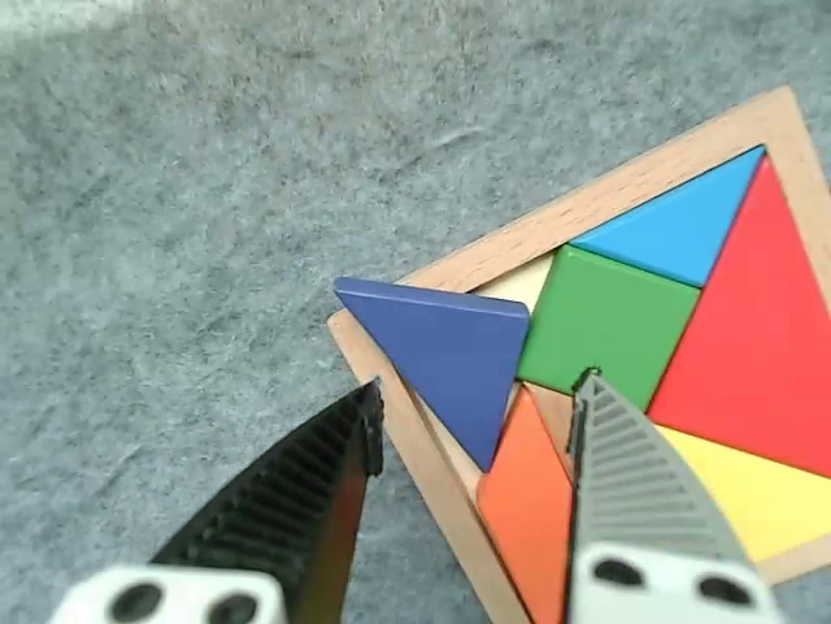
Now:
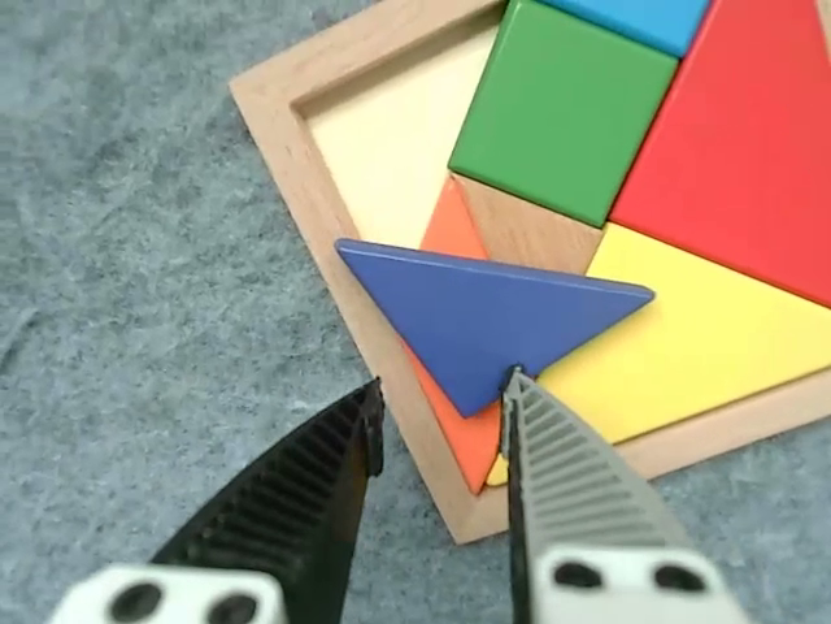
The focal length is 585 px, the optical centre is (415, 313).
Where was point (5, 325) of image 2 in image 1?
[111, 456]
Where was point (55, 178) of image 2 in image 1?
[168, 344]
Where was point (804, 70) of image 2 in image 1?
[801, 306]
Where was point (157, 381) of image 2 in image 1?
hidden
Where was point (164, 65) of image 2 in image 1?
[269, 262]
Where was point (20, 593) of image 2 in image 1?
out of view
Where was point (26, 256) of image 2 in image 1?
[135, 402]
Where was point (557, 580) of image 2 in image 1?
on the gripper
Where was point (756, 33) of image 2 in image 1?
[762, 275]
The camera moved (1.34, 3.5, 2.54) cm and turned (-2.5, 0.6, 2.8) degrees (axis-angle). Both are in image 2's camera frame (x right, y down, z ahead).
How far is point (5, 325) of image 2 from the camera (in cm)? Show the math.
In image 1: (111, 456)
Lens distortion: small
Corrected for the turn = (111, 456) rotated by (2.5, -0.6, -2.8) degrees = (113, 445)
Shift in y = 445 - 325 = 120 px
Pixels from centre = 445 - 313 = 132 px
Depth = (focal length * move down - pixels from centre * move ahead) / shift = (585 * 3.5 - 132 * 2.54) / 120 = (2047.5 - 335.28) / 120 = 1712.22 / 120 = 14.3 cm
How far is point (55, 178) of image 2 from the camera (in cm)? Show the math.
In image 1: (168, 344)
Lens distortion: small
Corrected for the turn = (168, 344) rotated by (2.5, -0.6, -2.8) degrees = (162, 331)
Shift in y = 331 - 178 = 153 px
Pixels from centre = 331 - 313 = 18 px
Depth = (focal length * move down - pixels from centre * move ahead) / shift = (585 * 3.5 - 18 * 2.54) / 153 = (2047.5 - 45.72) / 153 = 2001.78 / 153 = 13.1 cm
